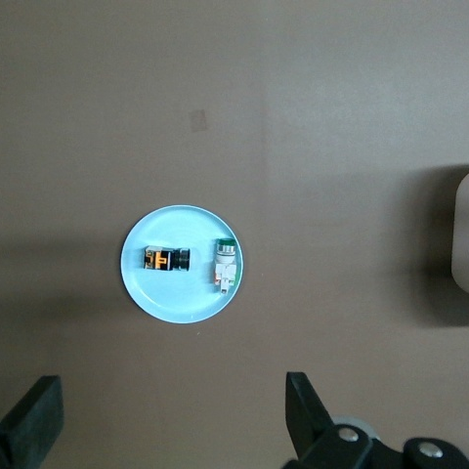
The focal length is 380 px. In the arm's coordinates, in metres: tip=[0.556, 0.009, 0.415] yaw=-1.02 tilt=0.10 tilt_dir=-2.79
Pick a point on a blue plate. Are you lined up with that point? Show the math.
Blue plate: at (181, 297)
Spot straight below the gripper: (199, 227)
Offset right in the picture ~ -0.031 m
Offset up in the picture ~ -0.112 m
Picture right, in the arm's axes = (cos(yaw), sin(yaw)) = (cos(-1.02), sin(-1.02)) = (0.523, -0.852)
Picture up, in the arm's axes = (-sin(yaw), cos(yaw)) = (0.852, 0.523)
Move = offset right * picture right + offset up * picture up = -0.031 * (0.523, -0.852) + (-0.112) * (0.852, 0.523) = (-0.112, -0.032) m
New position = tip + move = (0.556, 0.009) + (-0.112, -0.032) = (0.444, -0.023) m
Distance to move = sqrt((-0.112)**2 + (-0.032)**2) = 0.116 m
Lined up (within 0.02 m)? 0.116 >= 0.02, so no
